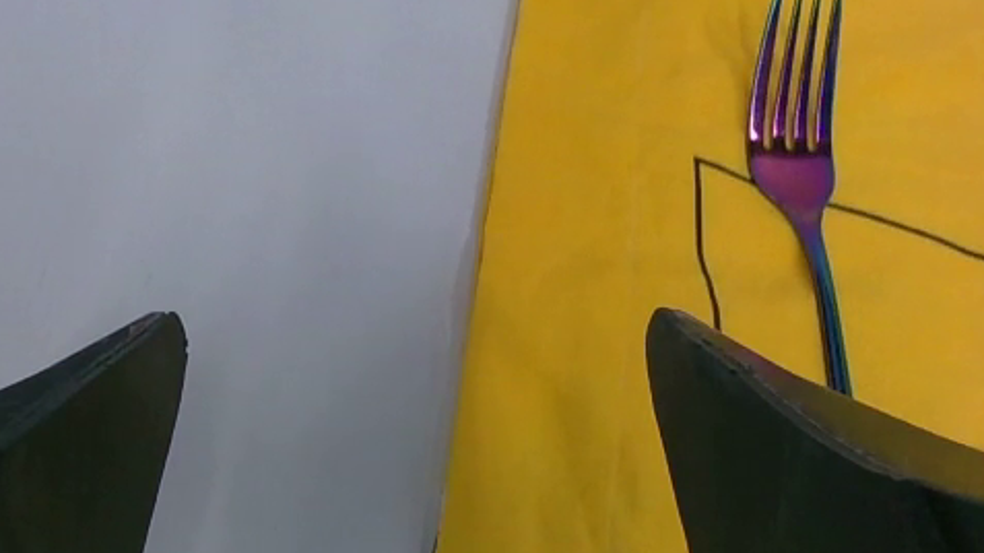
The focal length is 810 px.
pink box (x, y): No pink box visible
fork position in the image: (803, 159)
